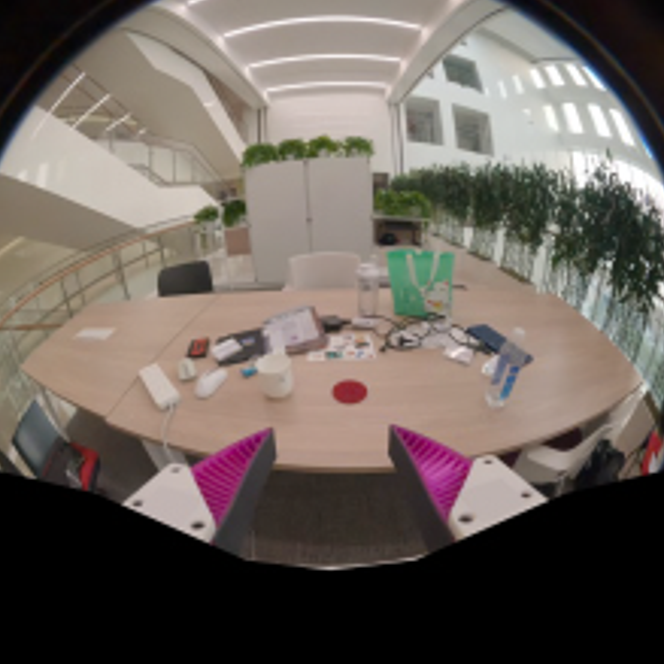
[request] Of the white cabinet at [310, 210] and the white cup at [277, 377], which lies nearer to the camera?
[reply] The white cup
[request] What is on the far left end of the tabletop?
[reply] A flat white paper-like item
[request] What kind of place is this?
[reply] It is a bright, modern indoor space with plants, railings and a high ceiling, like an office building.
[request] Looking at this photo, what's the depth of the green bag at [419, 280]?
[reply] 96.9 cm
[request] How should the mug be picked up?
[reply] Grip it gently around its sides and keep it upright in case there is liquid inside.
